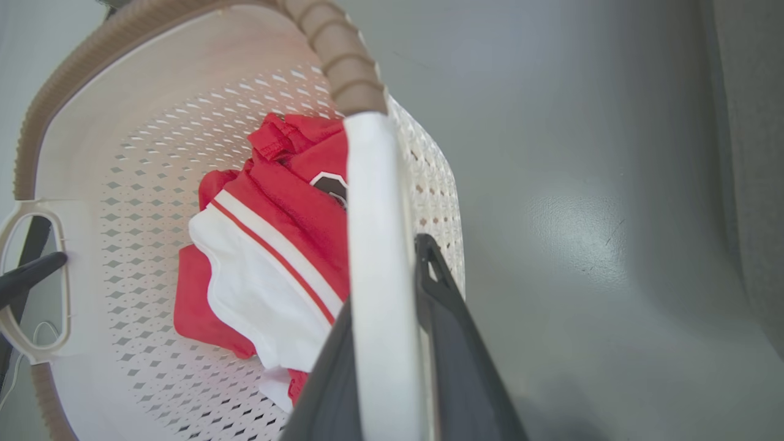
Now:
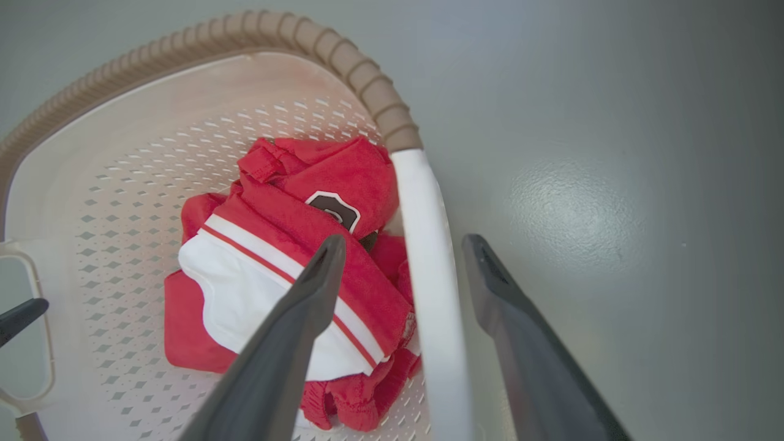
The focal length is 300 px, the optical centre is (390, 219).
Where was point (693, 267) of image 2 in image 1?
[609, 148]
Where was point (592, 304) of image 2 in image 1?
[552, 174]
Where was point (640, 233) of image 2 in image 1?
[580, 131]
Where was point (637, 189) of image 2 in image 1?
[578, 107]
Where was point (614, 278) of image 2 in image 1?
[565, 158]
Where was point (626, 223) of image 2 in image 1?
[572, 126]
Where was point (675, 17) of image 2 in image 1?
[603, 15]
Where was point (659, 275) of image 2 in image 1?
[590, 154]
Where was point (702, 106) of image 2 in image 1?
[615, 61]
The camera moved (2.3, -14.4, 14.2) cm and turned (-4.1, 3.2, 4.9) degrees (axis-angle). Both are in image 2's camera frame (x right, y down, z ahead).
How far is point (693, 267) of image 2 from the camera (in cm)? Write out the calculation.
Same point in image 1: (609, 148)
Lens distortion: too large to triangulate
Depth by eye ≈ 17.2 cm
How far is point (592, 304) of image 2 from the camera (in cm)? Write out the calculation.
Same point in image 1: (552, 174)
Lens distortion: small
Without the rotation = (552, 174) rotated by (4.1, -3.2, -4.9) degrees = (528, 140)
Disparity in y = 140 − 304 = -164 px
Pixels from centre = 140 − 219 = -79 px
Depth = (focal length × move down − pixels from centre × move ahead) / disparity = (300 × (-14.4) − (-79) × 14.2) / (-164) = (-4320 − (-1121.8)) / (-164) = -3198.2 / (-164) = 19.5 cm
